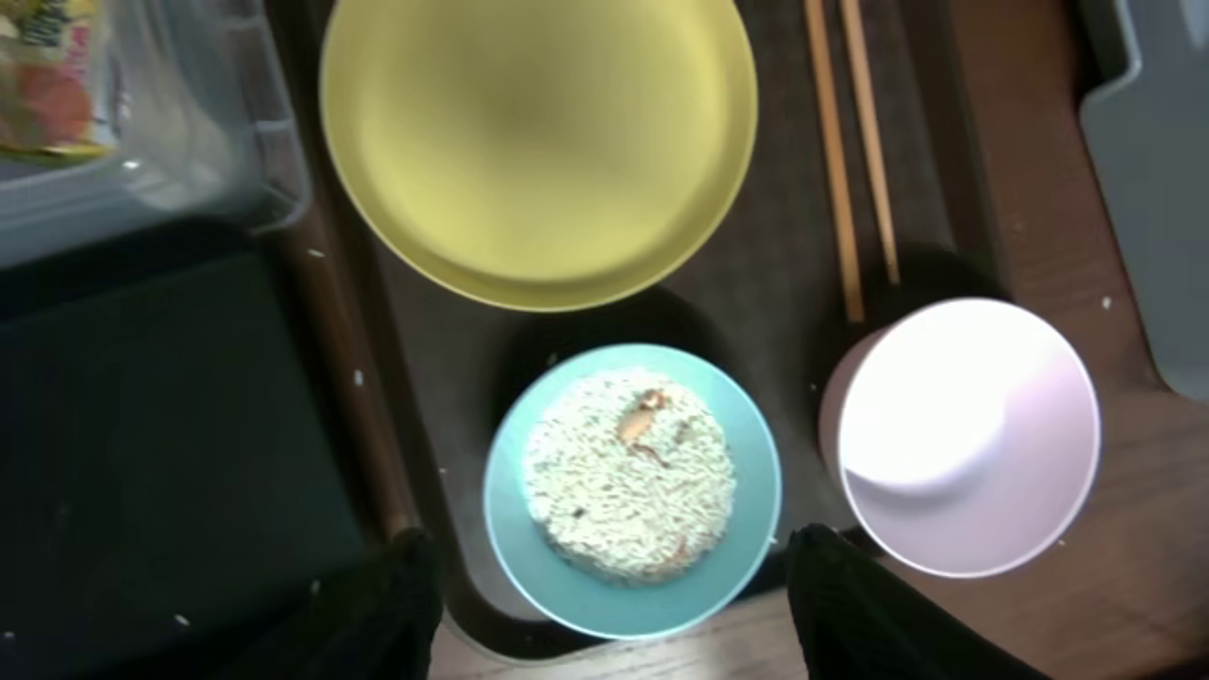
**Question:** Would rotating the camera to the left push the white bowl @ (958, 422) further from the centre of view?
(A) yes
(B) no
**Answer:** A

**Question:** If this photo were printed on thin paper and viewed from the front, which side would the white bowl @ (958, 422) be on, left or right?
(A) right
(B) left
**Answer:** A

